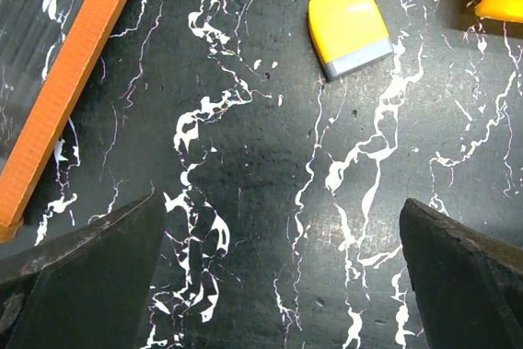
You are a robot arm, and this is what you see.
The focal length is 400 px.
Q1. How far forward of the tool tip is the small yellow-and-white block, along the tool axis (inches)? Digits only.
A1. 5.3

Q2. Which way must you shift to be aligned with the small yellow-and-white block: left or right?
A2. right

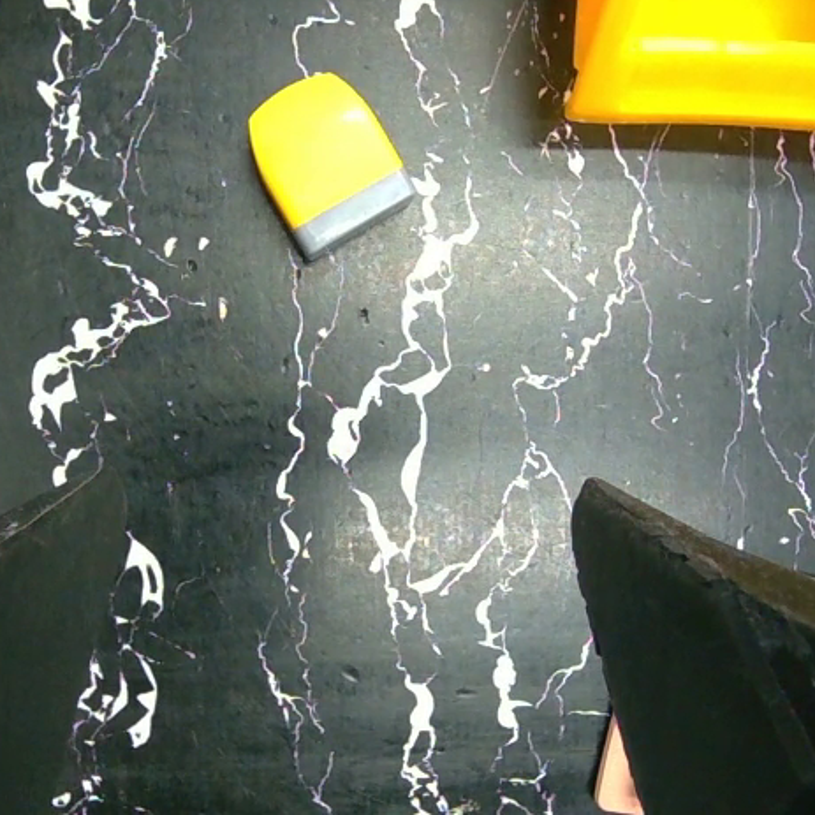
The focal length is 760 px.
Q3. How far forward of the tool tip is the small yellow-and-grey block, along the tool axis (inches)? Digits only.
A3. 5.5

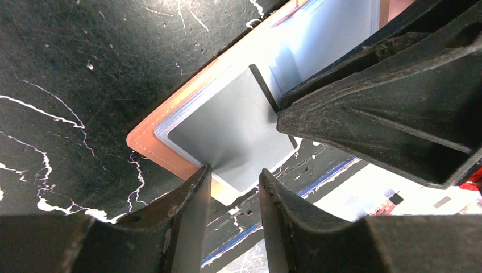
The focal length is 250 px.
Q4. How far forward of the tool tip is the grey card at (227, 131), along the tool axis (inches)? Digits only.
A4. 0.4

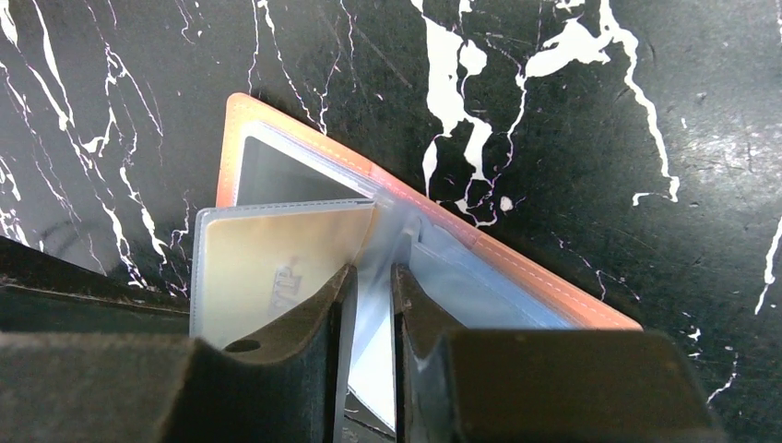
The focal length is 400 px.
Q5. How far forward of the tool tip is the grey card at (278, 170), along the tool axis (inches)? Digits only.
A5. 1.2

